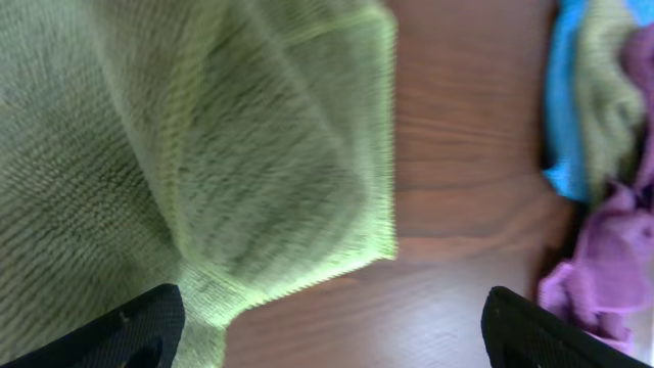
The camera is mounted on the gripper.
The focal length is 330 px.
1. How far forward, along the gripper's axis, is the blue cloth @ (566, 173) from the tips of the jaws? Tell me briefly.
About 18.5 centimetres, forward only.
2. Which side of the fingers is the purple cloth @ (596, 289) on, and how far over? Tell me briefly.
23.9 centimetres right, approximately.
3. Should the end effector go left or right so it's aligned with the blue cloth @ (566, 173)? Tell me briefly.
My answer: right.
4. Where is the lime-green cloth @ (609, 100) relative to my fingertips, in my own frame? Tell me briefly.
About 25.2 centimetres right, 1.0 centimetres up and 22.7 centimetres forward.
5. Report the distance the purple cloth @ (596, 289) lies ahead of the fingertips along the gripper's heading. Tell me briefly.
Estimated 15.2 centimetres.
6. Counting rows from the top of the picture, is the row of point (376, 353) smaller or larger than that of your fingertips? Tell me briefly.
The row number is larger for point (376, 353).
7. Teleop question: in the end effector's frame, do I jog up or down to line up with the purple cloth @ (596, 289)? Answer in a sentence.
For pointing at the purple cloth @ (596, 289), the required vertical shift in the gripper's frame is down.
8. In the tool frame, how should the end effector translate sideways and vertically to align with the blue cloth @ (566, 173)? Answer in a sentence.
To center the blue cloth @ (566, 173) on the tool axis, the gripper moves 20.3 centimetres right and 4.2 centimetres down.
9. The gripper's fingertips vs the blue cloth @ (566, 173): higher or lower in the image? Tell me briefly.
In the image, the gripper's fingertips appear lower than the blue cloth @ (566, 173).
